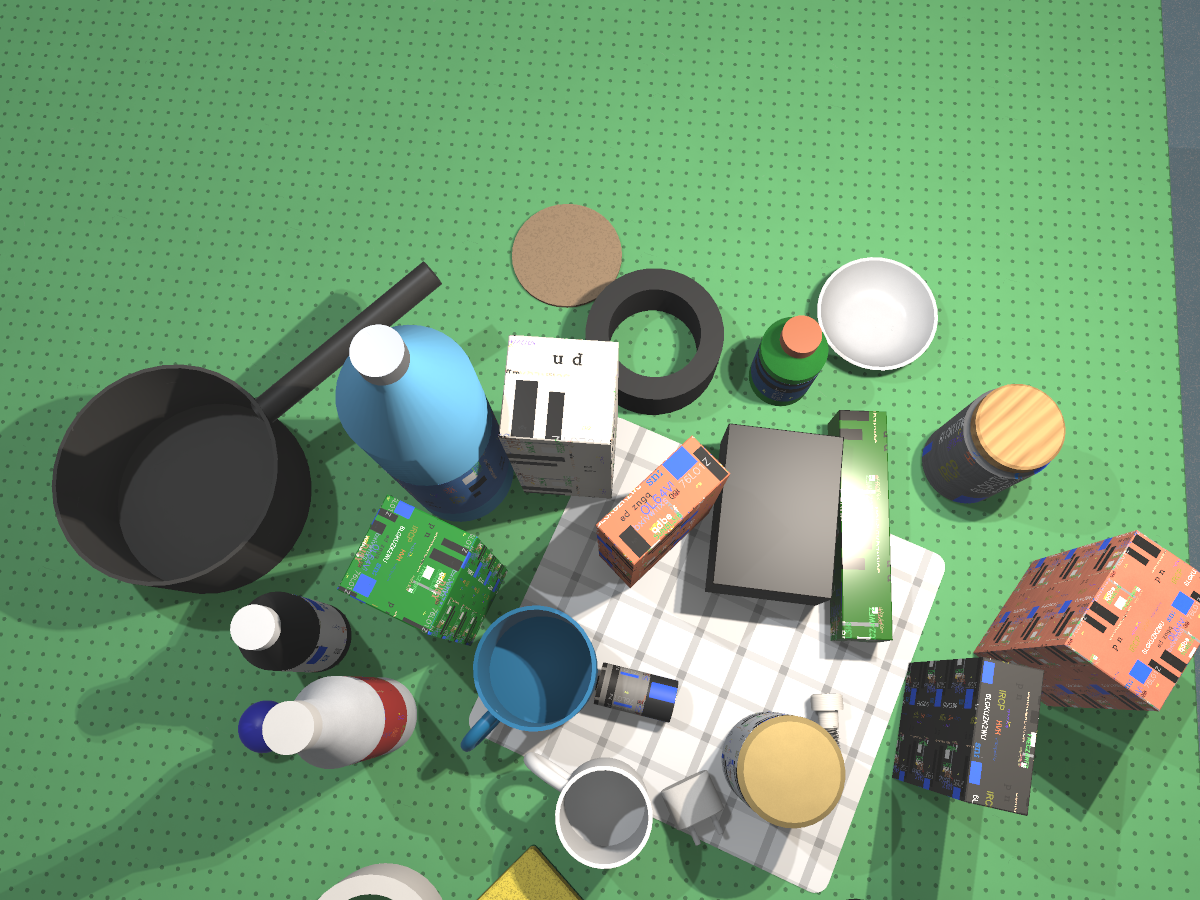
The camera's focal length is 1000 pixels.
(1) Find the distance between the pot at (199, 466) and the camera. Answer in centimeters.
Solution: 84.6 cm
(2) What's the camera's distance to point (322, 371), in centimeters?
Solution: 76.2 cm
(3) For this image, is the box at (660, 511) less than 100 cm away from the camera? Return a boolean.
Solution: true
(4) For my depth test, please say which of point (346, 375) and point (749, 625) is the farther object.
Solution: point (749, 625)
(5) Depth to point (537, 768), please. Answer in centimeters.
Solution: 72.1 cm
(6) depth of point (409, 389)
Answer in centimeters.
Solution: 56.9 cm
